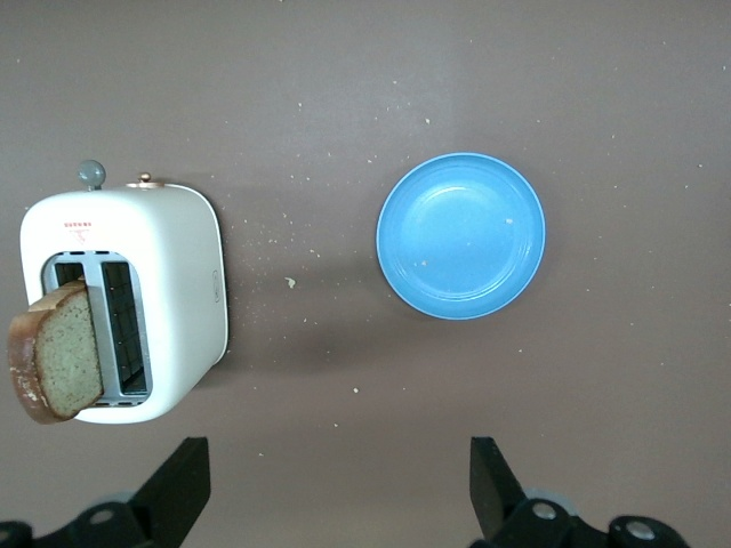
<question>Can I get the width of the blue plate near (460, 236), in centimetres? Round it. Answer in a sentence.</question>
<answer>Width-wise, the blue plate near (460, 236) comes in at 20 cm.</answer>
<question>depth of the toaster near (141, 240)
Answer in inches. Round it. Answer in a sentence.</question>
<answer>The distance from the camera to the toaster near (141, 240) is 15 in.</answer>
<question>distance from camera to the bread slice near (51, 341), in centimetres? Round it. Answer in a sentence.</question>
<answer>The distance from the camera to the bread slice near (51, 341) is 35 cm.</answer>
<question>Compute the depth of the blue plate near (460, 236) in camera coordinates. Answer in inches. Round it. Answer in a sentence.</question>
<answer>The camera sees the blue plate near (460, 236) at a depth of 21 in.</answer>
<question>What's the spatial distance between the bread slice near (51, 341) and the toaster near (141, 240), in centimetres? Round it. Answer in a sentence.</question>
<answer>The real-world distance between the bread slice near (51, 341) and the toaster near (141, 240) is approximately 11 cm.</answer>
